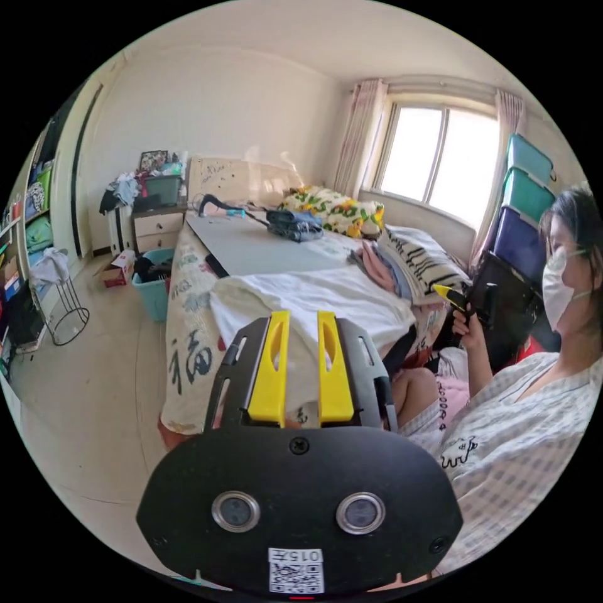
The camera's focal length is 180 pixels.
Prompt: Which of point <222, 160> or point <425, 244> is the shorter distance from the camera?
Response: Of point <222, 160> and point <425, 244>, the lower depth value goes to point <425, 244>.

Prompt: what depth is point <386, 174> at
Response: Seen from the camera, point <386, 174> lies at a depth of 1.77 m.

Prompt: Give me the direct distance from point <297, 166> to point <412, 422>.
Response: The direct distance between point <297, 166> and point <412, 422> works out to 2.88 m.

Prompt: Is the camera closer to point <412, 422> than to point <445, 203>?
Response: yes

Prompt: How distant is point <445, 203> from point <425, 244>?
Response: Measured in 3D, the distance from point <425, 244> to point <445, 203> is 1.52 m.

